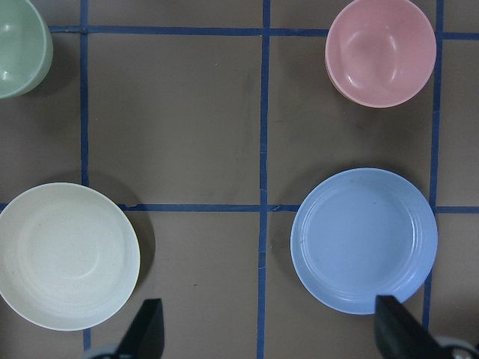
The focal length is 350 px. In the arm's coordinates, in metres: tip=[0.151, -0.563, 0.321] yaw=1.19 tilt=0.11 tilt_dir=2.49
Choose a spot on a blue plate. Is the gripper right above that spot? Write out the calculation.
Blue plate: pixel (364, 239)
Where the gripper would land: (245, 222)
Gap right in the picture ≈ 0.165 m
Gap up in the picture ≈ -0.029 m
Picture right, in the arm's axes = (cos(yaw), sin(yaw)) = (cos(1.19), sin(1.19)) = (0.372, 0.928)
Picture up, in the arm's axes = (-sin(yaw), cos(yaw)) = (-0.928, 0.372)
Move = gap right · picture right + gap up · picture up = 0.165 · (0.372, 0.928) + (-0.029) · (-0.928, 0.372) = (0.088, 0.142) m
Goal = tip + move = (0.151, -0.563) + (0.088, 0.142) = (0.239, -0.421) m
Distance to move = √(0.088² + 0.142²) = 0.167 m
Lined up (within 0.02 m)? 0.167 ≥ 0.02, so no
